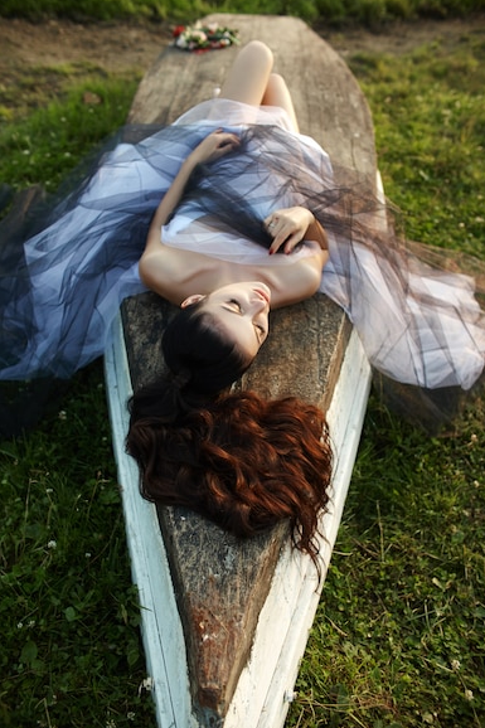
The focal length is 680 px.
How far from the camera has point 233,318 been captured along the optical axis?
265 centimetres

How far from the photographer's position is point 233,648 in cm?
218

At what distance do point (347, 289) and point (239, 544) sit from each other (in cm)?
150

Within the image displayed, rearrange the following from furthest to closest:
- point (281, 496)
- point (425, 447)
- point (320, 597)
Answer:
point (425, 447) → point (320, 597) → point (281, 496)

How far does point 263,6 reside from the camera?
716 cm

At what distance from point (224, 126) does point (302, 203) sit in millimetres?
824

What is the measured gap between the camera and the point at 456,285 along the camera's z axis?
3871mm

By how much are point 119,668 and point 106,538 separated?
22.7 inches

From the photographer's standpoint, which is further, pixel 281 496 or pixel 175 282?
pixel 175 282

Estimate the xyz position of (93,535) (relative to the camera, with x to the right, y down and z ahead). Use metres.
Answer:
(-0.67, 0.78, 3.07)

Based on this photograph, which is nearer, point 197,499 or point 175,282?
point 197,499

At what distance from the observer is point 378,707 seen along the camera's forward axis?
270 cm

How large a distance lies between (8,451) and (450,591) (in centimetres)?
221

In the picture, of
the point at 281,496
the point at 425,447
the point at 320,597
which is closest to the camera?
the point at 281,496

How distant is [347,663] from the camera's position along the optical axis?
9.19ft

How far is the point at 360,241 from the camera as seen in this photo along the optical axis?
351 centimetres

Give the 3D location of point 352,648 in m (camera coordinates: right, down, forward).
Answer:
(0.46, 1.20, 2.87)

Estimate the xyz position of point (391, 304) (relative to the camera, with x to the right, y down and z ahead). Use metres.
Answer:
(0.75, -0.30, 3.41)

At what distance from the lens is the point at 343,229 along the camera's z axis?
3.50 m

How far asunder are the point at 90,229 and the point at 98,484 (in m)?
1.33

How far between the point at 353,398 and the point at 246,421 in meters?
0.93

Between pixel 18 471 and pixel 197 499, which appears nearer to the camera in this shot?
pixel 197 499

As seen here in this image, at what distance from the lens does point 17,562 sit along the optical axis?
2997 millimetres
